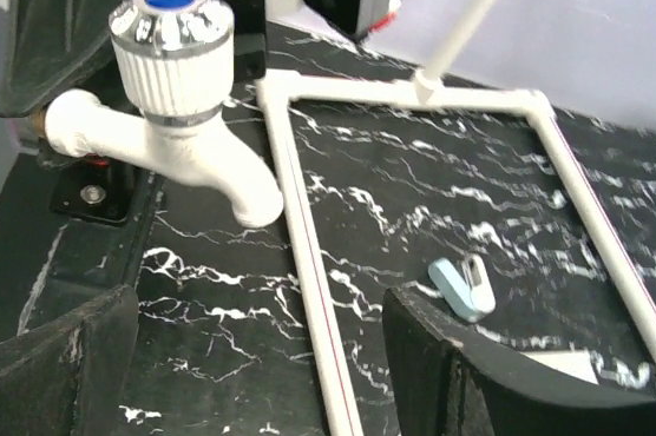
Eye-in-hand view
Question: How much lateral travel brings the tool tip in line with the white faucet @ (175, 143)?
Answer: left by 0.030m

Question: Tool tip moves 0.14m along its heading. Still short of the white faucet @ (175, 143) afterwards?
Answer: no

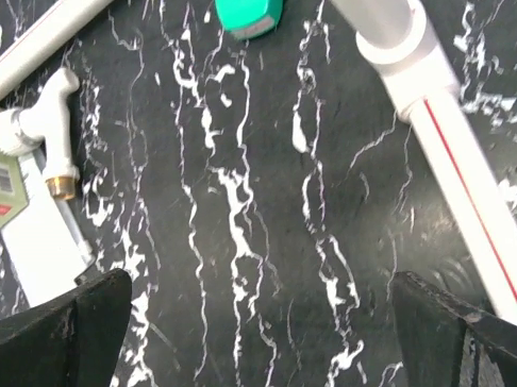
Question: How much lateral travel brings the tool tip in line with the white faucet @ (39, 131)?
Answer: left by 0.191m

Question: Tool tip moves 0.1m along its heading. Still short of the white faucet @ (39, 131) afterwards?
Answer: yes

